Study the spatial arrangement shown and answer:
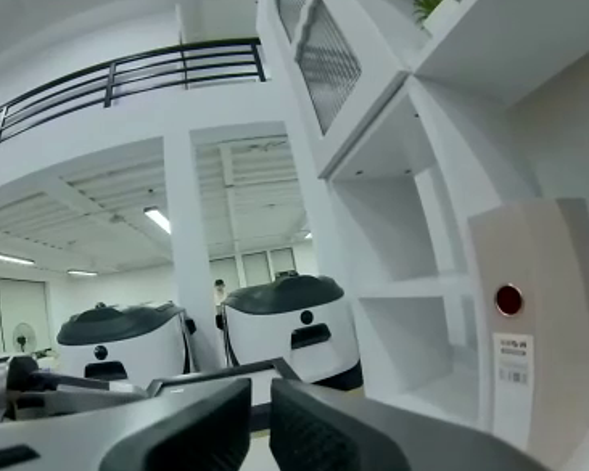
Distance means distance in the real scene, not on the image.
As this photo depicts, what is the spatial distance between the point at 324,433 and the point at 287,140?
2731 millimetres

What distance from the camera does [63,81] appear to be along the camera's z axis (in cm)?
183.5

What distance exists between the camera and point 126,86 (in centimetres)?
197.4

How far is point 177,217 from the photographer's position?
158.7 cm

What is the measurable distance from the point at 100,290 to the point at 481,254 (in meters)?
6.681

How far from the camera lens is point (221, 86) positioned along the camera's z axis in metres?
1.921

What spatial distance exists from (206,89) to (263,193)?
6.321 ft

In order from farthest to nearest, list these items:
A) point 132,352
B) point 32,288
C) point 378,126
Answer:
1. point 32,288
2. point 132,352
3. point 378,126

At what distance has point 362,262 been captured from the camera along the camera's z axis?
1.585 feet

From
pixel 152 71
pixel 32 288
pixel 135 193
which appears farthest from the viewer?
pixel 32 288

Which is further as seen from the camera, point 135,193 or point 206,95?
point 135,193

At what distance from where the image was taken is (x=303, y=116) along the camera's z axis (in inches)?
21.98

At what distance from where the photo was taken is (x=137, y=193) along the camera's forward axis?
280.5 cm

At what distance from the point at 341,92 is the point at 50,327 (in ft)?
25.571

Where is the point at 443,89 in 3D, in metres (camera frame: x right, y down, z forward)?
(0.190, -0.186, 0.270)

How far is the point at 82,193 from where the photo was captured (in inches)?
94.26

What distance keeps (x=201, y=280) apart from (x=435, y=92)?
61.42 inches

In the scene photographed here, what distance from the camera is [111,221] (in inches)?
118.74

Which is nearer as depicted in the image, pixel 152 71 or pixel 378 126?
pixel 378 126

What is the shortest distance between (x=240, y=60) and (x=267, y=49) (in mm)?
466

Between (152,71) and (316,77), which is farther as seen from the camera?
(152,71)

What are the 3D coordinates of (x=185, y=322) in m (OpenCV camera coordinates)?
(-0.576, 0.462, 1.160)

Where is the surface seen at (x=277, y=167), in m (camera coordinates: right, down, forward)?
(-0.206, -0.871, 3.099)
